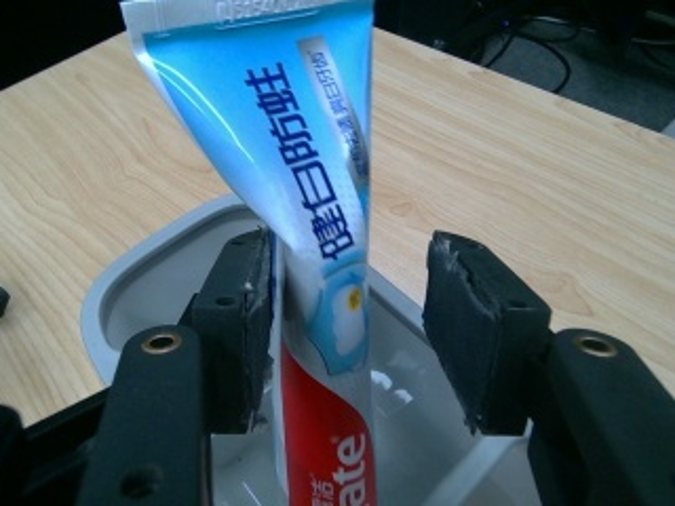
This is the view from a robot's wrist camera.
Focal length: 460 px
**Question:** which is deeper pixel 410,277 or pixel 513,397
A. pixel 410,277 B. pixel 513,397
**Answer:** A

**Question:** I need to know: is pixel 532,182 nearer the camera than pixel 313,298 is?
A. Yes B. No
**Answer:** B

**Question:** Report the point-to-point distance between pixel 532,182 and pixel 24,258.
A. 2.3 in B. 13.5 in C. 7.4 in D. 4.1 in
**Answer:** B

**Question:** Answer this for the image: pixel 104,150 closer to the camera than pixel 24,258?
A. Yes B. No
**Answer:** B

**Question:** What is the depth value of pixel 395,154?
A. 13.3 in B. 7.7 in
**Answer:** A

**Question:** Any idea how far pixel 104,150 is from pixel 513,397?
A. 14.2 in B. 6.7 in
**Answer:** A

